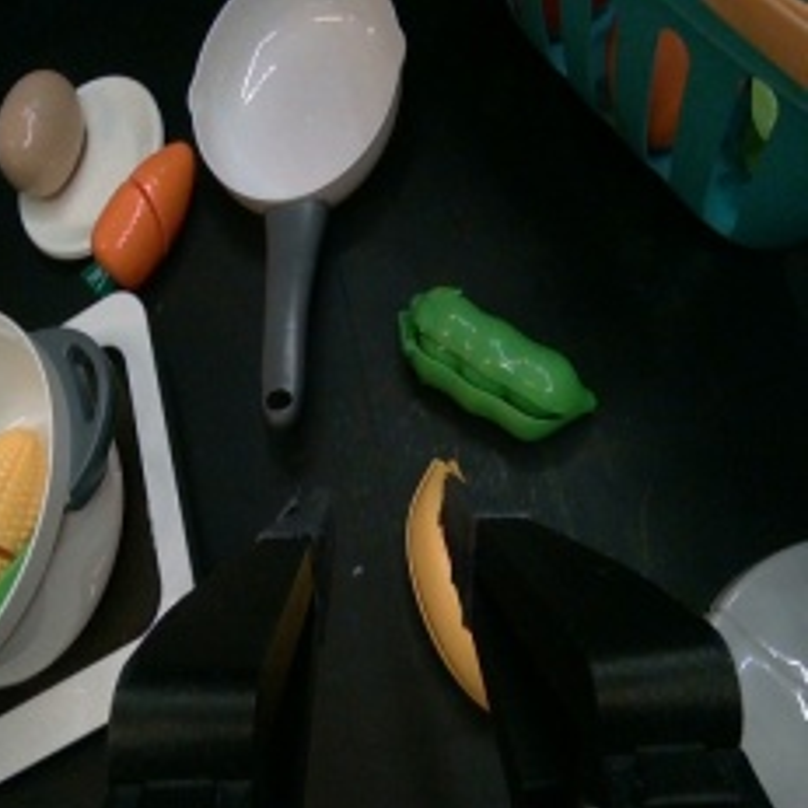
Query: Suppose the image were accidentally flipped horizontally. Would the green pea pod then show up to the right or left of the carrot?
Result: Left
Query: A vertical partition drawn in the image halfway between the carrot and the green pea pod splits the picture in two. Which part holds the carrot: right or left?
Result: Left
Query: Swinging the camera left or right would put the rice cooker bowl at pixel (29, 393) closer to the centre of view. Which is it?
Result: Left
